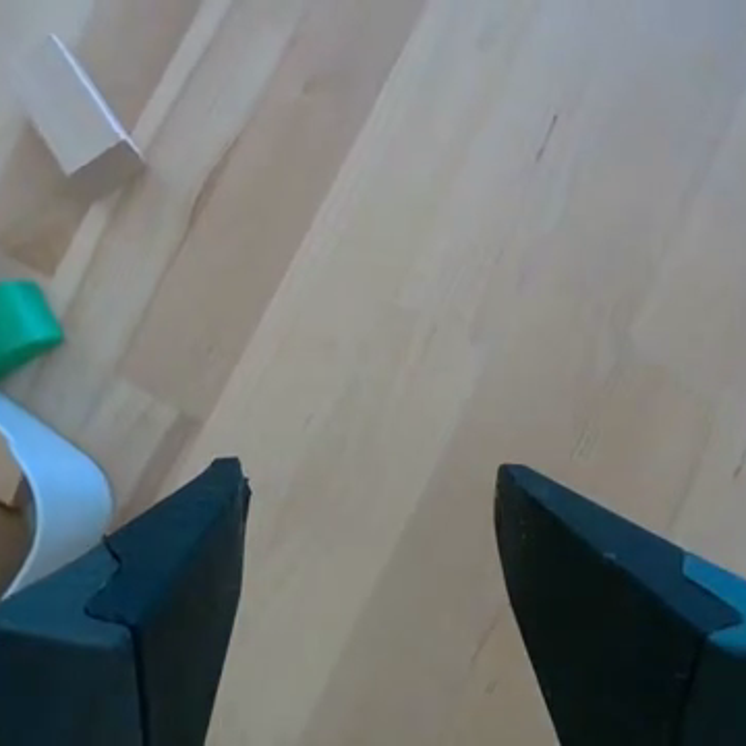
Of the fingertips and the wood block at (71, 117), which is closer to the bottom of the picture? The fingertips
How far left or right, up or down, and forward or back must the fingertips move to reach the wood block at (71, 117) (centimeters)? left: 11.1 / up: 6.4 / forward: 20.2
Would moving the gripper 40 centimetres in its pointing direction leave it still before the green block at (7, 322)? No
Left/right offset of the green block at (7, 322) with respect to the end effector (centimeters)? left: 13.8
